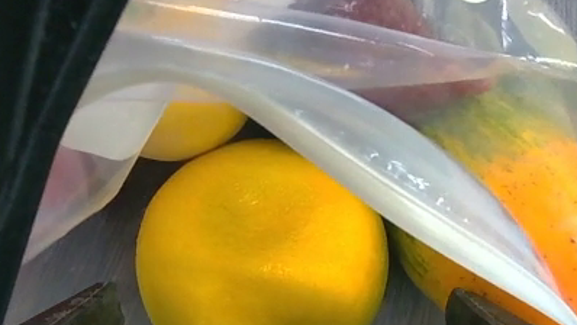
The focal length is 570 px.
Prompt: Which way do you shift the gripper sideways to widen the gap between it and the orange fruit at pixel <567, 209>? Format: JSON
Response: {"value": "left"}

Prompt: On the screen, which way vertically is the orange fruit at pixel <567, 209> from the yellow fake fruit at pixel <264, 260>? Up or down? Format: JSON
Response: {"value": "up"}

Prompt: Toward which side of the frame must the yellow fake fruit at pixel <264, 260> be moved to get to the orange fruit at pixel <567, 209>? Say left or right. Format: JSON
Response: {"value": "right"}

